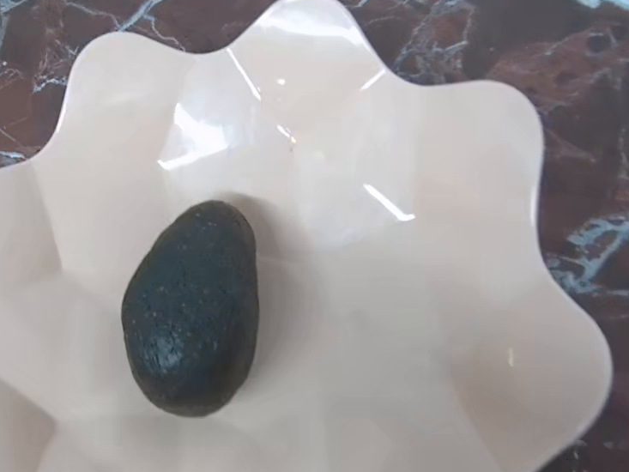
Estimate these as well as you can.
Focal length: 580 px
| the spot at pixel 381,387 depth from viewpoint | 24.7cm |
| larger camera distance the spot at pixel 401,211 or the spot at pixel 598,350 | the spot at pixel 401,211 |
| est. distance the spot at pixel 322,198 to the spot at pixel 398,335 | 7.0cm |
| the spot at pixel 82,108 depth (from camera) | 26.1cm |
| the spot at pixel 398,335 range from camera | 25.4cm |
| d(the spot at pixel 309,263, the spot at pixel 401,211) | 4.6cm |
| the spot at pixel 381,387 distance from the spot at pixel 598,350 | 8.3cm |
